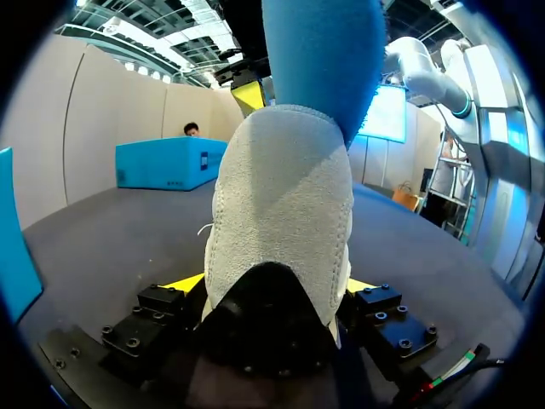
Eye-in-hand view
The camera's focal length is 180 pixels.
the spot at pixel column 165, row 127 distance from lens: 1.97 meters
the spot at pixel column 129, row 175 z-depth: 0.42 meters
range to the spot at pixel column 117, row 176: 0.42 meters
